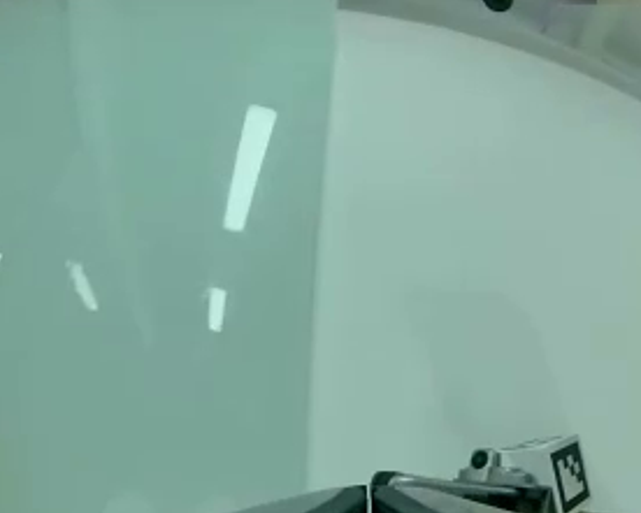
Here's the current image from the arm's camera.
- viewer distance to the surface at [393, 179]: 25.8 inches
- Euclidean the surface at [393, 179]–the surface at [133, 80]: 26.8 inches
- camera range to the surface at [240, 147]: 26.5 inches
